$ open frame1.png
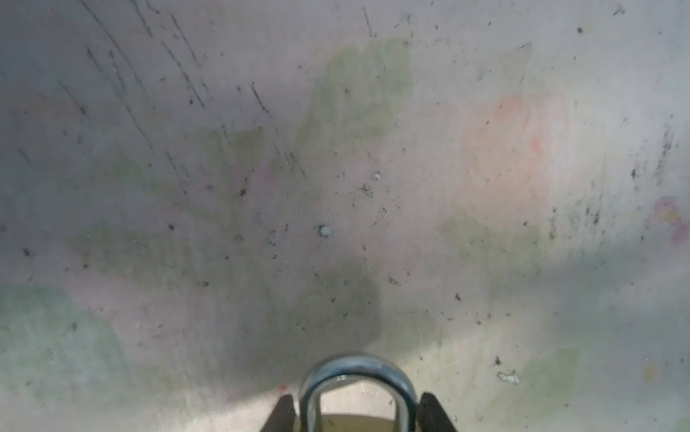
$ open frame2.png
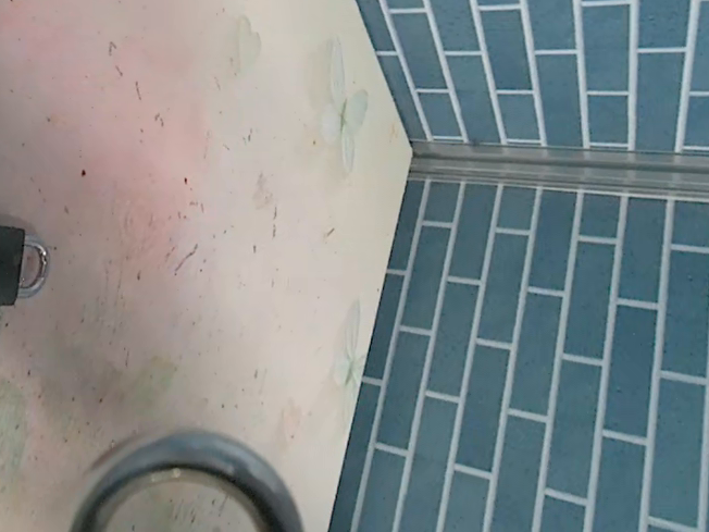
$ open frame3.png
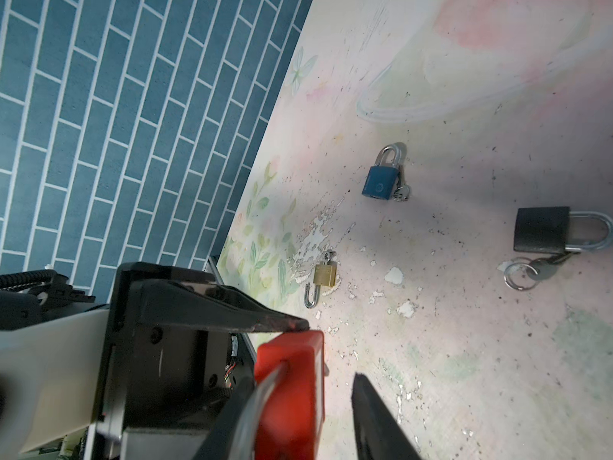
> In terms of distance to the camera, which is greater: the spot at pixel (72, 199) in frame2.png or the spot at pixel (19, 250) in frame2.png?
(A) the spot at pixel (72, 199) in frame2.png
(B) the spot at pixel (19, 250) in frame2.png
(A) the spot at pixel (72, 199) in frame2.png
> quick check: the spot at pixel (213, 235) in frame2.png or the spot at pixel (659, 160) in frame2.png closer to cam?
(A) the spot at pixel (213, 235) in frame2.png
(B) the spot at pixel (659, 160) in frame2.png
(A) the spot at pixel (213, 235) in frame2.png
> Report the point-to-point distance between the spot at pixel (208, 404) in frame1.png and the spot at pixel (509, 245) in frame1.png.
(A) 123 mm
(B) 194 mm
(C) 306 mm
(A) 123 mm
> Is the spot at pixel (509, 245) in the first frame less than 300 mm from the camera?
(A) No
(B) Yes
(B) Yes
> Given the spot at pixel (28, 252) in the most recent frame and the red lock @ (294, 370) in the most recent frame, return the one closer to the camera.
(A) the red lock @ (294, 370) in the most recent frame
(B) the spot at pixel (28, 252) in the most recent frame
(A) the red lock @ (294, 370) in the most recent frame
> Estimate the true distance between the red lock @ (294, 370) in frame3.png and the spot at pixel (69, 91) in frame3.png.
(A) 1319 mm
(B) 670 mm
(B) 670 mm
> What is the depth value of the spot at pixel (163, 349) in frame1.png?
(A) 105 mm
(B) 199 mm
(A) 105 mm
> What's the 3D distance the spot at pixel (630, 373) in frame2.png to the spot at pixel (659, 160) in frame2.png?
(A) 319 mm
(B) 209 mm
(B) 209 mm
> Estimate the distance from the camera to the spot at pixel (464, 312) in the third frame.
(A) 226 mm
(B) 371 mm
(A) 226 mm
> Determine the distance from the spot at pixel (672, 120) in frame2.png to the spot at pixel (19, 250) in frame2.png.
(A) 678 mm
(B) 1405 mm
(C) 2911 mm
(A) 678 mm
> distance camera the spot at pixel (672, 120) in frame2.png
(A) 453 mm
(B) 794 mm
(B) 794 mm
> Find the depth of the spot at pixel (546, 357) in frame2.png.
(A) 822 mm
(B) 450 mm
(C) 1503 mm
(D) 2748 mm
(A) 822 mm
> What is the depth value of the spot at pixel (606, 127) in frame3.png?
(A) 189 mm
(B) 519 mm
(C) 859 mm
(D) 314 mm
(A) 189 mm
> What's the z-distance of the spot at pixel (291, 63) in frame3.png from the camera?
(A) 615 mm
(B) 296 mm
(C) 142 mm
(A) 615 mm
